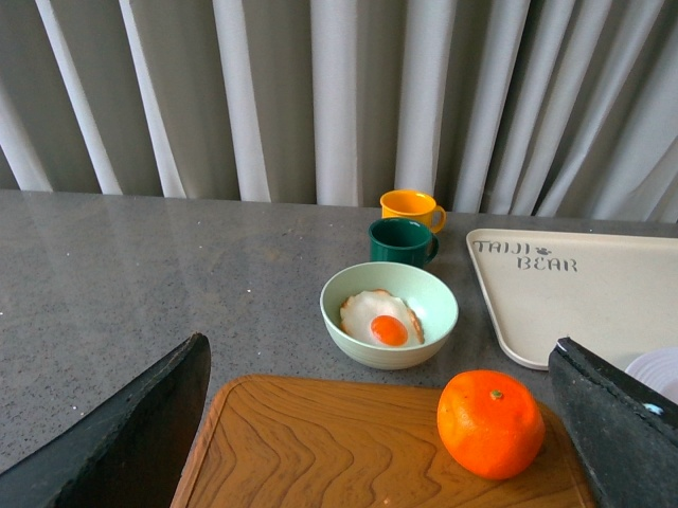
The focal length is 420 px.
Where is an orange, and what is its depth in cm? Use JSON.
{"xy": [489, 422], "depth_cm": 27.4}
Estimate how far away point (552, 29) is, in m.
0.502
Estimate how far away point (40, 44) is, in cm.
61.9
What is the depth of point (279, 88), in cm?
61.5
